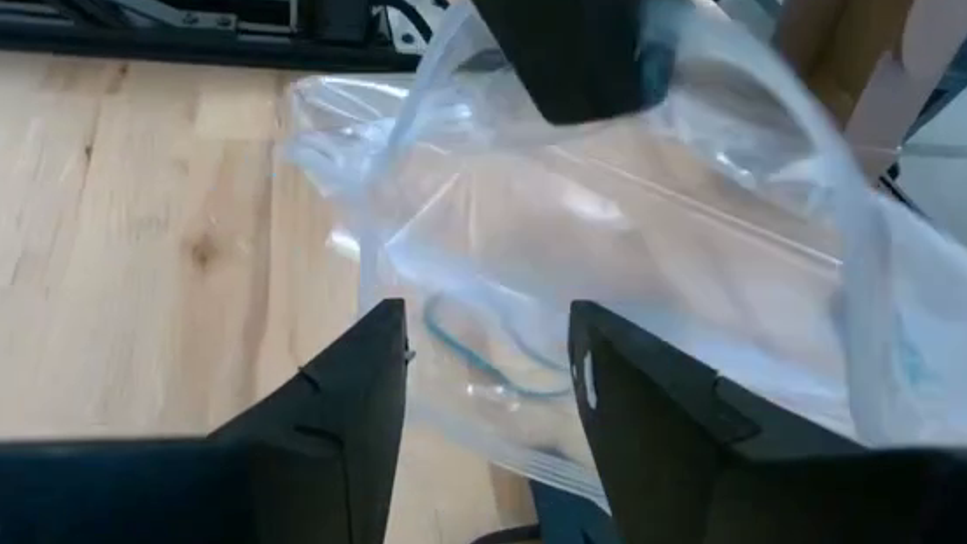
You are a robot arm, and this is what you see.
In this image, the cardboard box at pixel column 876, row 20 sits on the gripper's right.
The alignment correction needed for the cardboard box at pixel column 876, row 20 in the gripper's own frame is 23.8 cm to the right and 5.7 cm up.
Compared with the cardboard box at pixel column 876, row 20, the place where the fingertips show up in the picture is lower.
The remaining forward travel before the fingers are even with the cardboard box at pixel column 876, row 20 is 25.1 cm.
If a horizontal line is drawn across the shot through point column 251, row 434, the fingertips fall above it.
